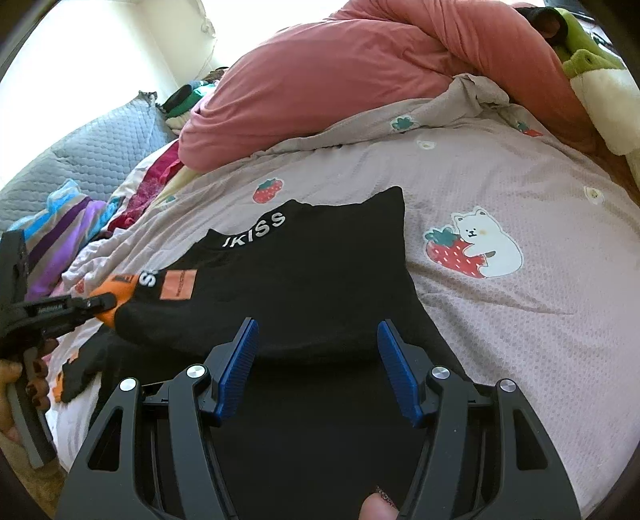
**Estimate the distance from the camera to the surface at column 439, row 187. In cm, please. Leave out the unit.**
25.5

**Give me the depth of the surface at column 283, row 92. In cm, please. Leave out the unit.**
38.0

**Determine whether the surface at column 343, row 107 or the surface at column 435, row 307 is closer to the camera.**
surface at column 435, row 307

